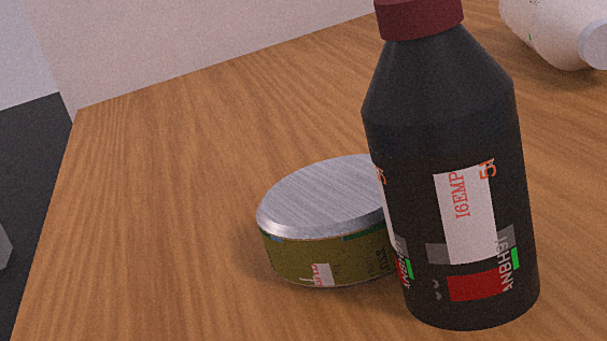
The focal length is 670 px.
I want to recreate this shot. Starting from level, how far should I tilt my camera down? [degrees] 23
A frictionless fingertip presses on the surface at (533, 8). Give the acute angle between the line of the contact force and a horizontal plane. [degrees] 35
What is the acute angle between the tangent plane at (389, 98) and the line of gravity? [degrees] 31
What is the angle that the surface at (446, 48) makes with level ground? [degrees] 59
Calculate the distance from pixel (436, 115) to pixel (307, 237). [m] 0.10
